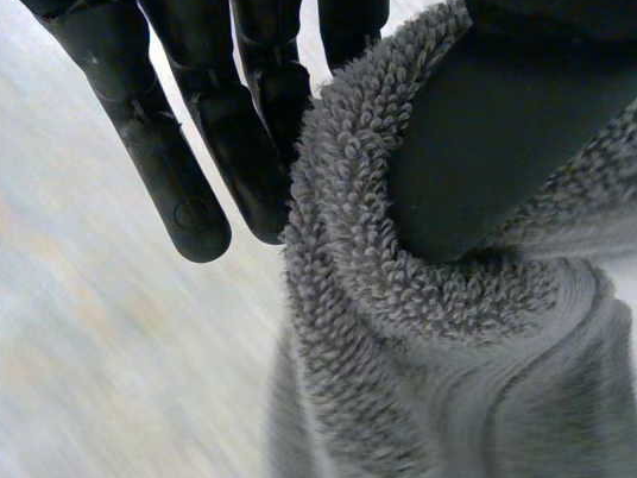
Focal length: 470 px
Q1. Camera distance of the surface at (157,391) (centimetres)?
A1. Estimated at 52.0 cm.

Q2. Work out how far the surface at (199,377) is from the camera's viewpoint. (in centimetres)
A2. I'd say 53.0 cm.

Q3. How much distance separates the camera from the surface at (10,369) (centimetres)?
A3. Somewhere near 50.7 cm.

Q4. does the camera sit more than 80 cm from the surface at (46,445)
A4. Nope

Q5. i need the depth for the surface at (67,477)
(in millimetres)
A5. I'd say 488 mm.

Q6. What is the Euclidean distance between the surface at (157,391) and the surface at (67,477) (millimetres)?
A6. The distance is about 119 mm.

